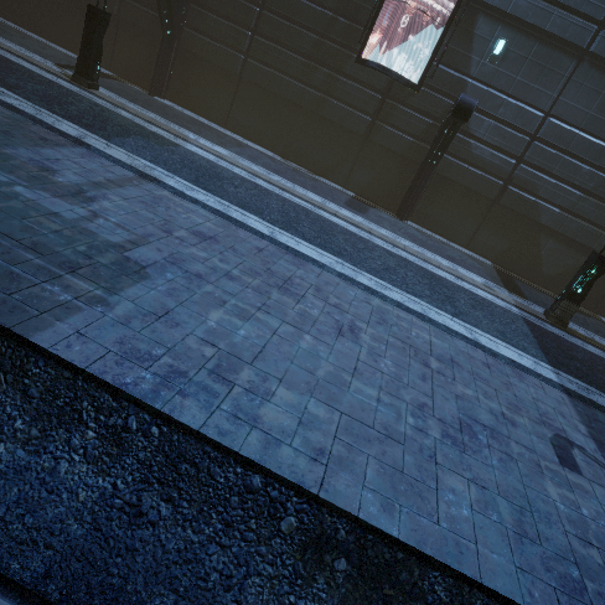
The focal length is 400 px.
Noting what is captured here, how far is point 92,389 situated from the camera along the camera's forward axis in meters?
4.08

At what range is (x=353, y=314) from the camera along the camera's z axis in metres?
7.18

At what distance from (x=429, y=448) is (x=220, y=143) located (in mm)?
13311

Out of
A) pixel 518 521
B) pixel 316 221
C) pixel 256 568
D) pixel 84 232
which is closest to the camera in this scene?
pixel 256 568

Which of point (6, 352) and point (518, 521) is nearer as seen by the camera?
point (6, 352)

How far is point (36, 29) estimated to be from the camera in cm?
1837

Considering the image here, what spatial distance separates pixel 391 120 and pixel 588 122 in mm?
7425

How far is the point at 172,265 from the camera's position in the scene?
6201 millimetres

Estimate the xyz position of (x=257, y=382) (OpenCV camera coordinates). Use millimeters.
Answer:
(-499, 902, 4772)

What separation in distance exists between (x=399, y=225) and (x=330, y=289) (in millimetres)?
8742

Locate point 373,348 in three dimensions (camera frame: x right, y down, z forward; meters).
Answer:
(1.18, 0.73, 6.42)

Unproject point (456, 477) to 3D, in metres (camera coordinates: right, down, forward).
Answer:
(1.82, 2.03, 4.68)

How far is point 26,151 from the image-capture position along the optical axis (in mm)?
7571

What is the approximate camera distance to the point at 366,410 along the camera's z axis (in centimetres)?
508

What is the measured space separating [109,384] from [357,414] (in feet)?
8.95

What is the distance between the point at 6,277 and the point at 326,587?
4.56 m

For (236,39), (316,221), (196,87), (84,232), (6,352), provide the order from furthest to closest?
1. (196,87)
2. (236,39)
3. (316,221)
4. (84,232)
5. (6,352)

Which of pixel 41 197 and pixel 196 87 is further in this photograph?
pixel 196 87

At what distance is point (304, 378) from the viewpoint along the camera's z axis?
203 inches

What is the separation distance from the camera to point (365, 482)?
4.14 meters

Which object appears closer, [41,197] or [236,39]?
[41,197]

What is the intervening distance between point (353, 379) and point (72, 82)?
46.8 feet

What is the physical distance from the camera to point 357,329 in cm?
677
